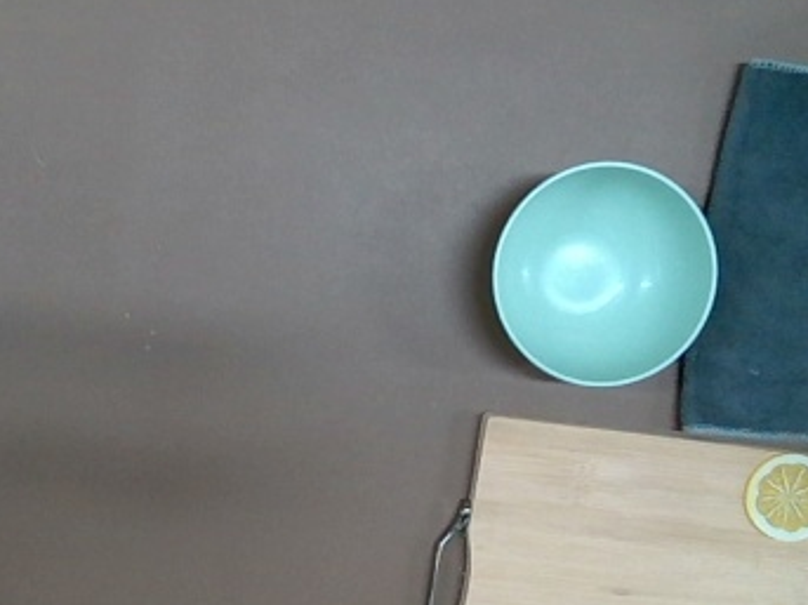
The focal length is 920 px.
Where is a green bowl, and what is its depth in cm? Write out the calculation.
Pixel: (604, 264)
Edges: (605, 161), (605, 384)
Apparent size = 384 - 161 = 223 px
Actual size ≈ 13.5 cm
Distance = focal length * actual size / apparent size = 920 * 13.5 / 223 = 55.7 cm
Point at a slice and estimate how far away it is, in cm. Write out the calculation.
Pixel: (787, 495)
Edges: (790, 455), (790, 540)
Apparent size = 540 - 455 = 85 px
Actual size ≈ 5.7 cm
Distance = focal length * actual size / apparent size = 920 * 5.7 / 85 = 61.7 cm
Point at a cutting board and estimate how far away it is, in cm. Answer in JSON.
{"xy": [625, 577], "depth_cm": 60.3}
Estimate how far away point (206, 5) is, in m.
0.57
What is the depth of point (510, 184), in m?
0.58
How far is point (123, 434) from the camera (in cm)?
60.7
